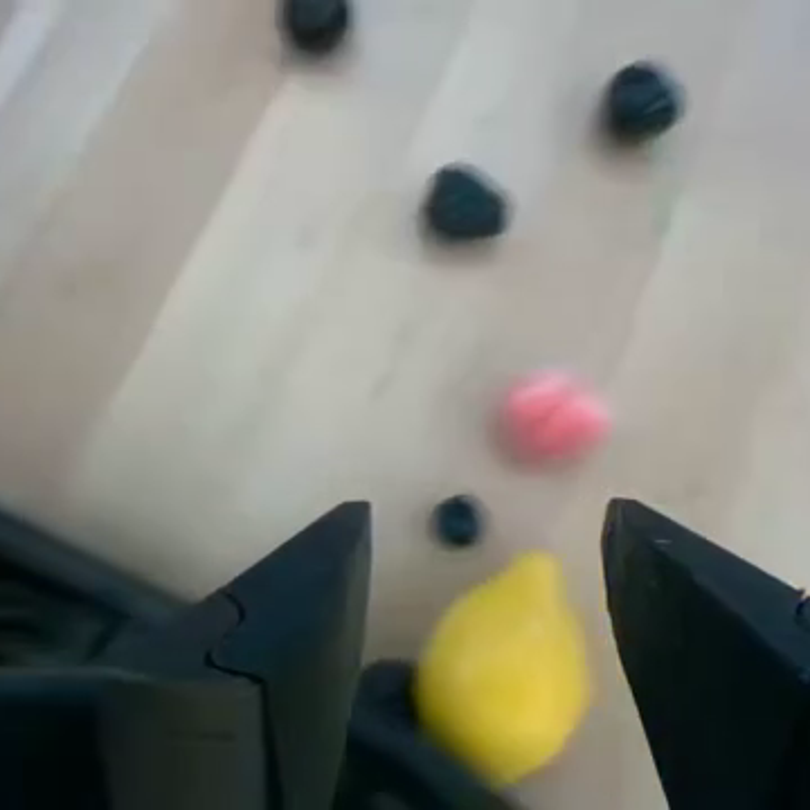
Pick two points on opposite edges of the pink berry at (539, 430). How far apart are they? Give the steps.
Actual size ~ 3.2 cm
Opposite edges: (511, 459), (584, 385)
Apparent size = sqrt((584 - 511)**2 + (459 - 385)**2) = 104 px
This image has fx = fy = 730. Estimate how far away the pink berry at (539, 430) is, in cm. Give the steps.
Depth = focal length * actual size / apparent size = 730 * 3.2 / 104 = 22.5 cm
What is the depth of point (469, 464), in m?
0.227
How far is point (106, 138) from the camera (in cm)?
24.2
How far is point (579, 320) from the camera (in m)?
0.239
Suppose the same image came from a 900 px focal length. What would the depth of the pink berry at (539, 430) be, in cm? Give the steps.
Depth = focal length * actual size / apparent size = 900 * 3.2 / 104 = 27.7 cm
